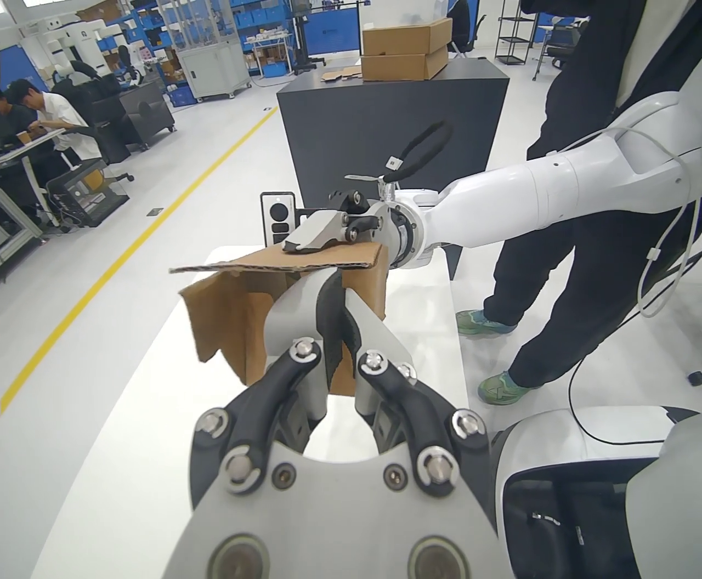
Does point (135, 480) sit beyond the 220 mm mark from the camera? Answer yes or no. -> Yes.
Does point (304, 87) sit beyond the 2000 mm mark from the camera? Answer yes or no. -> No.
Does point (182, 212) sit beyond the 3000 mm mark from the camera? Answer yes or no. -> No.
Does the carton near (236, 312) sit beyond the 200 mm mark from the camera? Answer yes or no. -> No.
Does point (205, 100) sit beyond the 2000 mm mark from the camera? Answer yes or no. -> Yes.
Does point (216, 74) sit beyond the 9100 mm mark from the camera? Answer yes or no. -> No.
